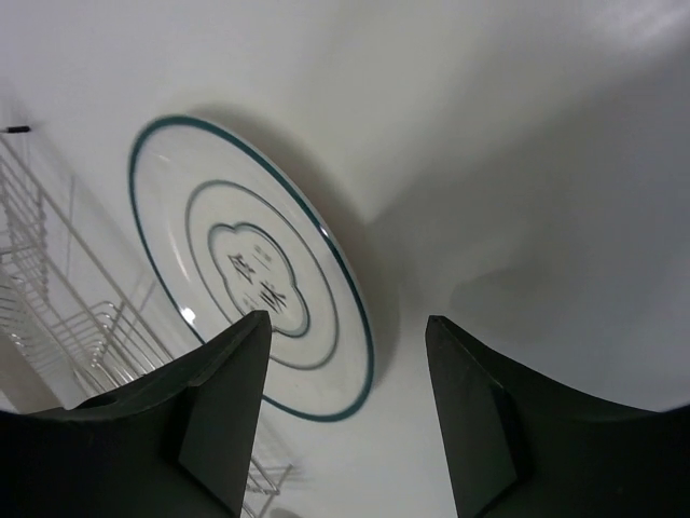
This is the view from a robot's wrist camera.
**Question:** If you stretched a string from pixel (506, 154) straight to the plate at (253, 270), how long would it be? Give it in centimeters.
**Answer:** Around 15.7 centimeters.

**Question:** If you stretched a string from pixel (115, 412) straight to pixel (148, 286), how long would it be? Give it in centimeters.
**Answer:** Around 32.0 centimeters.

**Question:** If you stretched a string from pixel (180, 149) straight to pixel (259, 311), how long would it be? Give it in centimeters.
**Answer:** Around 12.5 centimeters.

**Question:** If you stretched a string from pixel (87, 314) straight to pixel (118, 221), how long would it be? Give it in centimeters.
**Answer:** Around 24.6 centimeters.

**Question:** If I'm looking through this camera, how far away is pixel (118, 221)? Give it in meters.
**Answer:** It's 0.328 meters away.

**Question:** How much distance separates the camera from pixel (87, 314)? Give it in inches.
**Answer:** 20.0 inches from the camera.

